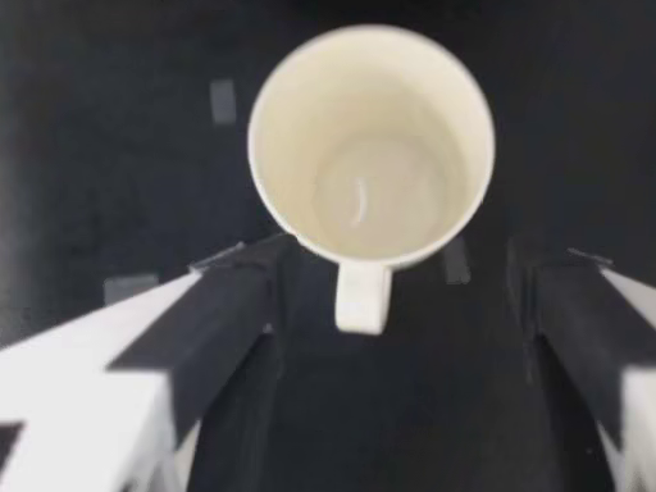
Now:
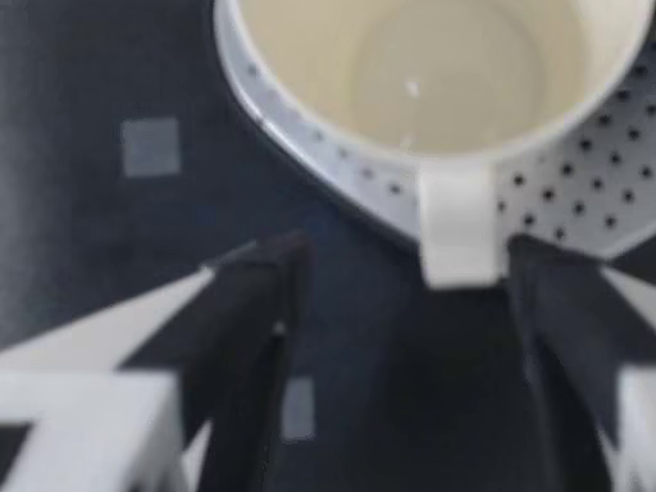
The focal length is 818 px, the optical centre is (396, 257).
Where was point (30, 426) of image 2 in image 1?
on the gripper
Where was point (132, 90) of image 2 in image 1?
out of view
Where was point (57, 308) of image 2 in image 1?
[35, 43]
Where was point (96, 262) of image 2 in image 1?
[64, 7]
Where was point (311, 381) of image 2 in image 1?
[233, 79]
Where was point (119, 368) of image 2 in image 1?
on the gripper
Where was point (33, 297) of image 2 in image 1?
[16, 37]
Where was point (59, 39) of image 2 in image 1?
out of view
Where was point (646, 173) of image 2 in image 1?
out of view
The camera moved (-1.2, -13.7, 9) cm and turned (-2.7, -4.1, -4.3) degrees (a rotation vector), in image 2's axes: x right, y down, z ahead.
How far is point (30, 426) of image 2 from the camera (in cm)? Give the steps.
Same point in image 1: it moves with the camera, so can't triangulate
Depth ≈ 6.4 cm
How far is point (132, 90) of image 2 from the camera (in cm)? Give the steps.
Same point in image 1: out of view, so can't triangulate
Depth ≈ 27.3 cm
